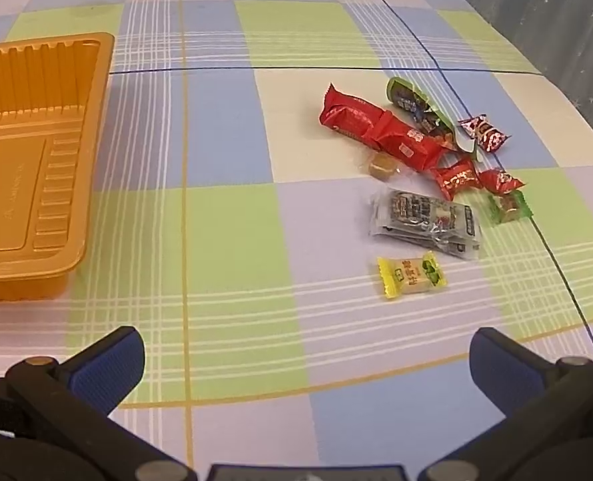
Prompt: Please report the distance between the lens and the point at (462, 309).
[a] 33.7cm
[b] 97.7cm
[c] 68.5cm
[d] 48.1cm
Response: a

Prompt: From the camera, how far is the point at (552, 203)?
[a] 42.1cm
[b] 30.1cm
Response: a

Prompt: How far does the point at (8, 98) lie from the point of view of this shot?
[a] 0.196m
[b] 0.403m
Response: b

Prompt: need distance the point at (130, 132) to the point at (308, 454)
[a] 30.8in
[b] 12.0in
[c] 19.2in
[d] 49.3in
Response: b

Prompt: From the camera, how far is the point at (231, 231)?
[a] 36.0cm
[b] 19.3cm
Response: a

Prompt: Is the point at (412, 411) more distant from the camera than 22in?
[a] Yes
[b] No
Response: b

